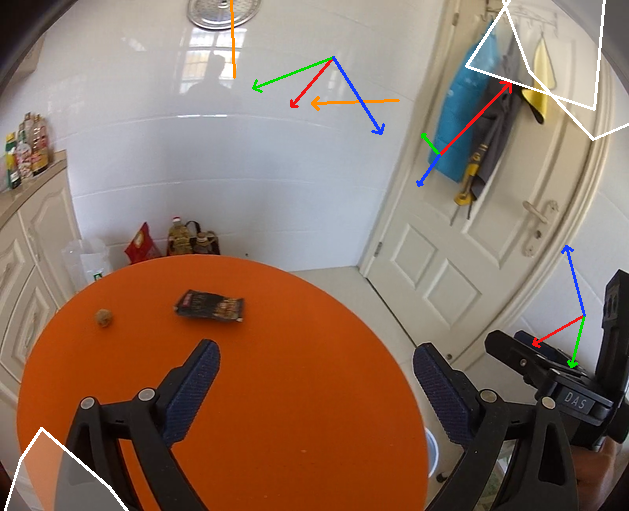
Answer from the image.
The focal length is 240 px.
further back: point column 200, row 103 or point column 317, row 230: Point column 317, row 230.
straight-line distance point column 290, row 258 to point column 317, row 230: 0.228 m.
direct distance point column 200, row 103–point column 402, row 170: 1.013 m.
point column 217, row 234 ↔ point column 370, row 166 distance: 0.829 m.
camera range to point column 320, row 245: 1.384 m.
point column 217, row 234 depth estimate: 1.155 m.
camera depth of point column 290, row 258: 1.389 m.
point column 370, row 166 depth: 1.113 m.
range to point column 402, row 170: 1.158 m.
